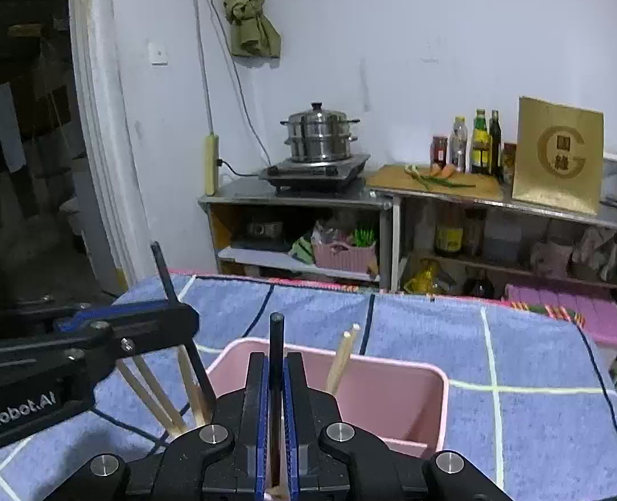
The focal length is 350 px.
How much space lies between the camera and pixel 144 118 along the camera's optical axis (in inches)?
41.28

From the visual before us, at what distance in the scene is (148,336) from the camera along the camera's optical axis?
127 mm

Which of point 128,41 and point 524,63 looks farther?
point 524,63

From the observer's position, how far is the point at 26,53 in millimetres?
1849

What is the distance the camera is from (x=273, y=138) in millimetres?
1662

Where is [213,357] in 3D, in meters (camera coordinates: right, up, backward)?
(-0.122, -0.138, -0.426)

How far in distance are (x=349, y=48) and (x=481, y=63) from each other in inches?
22.38

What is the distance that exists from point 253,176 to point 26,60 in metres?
2.436

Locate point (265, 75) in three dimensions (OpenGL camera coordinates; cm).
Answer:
(-18.7, 85.2, -154.5)

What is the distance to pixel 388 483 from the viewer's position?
0.201ft

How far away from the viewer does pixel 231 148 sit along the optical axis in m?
1.463

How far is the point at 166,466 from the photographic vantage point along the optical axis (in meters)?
0.062

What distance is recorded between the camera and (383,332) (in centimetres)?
44.8

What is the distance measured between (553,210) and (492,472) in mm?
904

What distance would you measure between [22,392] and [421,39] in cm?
157.5

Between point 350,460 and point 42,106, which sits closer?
point 350,460

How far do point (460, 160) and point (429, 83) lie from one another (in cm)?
34.5

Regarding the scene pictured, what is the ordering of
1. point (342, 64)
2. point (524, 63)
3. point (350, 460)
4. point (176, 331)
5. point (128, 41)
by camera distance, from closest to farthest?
point (350, 460) < point (176, 331) < point (128, 41) < point (524, 63) < point (342, 64)

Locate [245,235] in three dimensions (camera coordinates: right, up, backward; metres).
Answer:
(-0.268, 0.065, -1.490)

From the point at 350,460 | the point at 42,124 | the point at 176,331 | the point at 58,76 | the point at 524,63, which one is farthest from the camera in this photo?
the point at 42,124

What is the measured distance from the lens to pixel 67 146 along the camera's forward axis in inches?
95.71

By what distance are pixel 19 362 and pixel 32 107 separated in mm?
3303

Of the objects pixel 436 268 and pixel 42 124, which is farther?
pixel 42 124
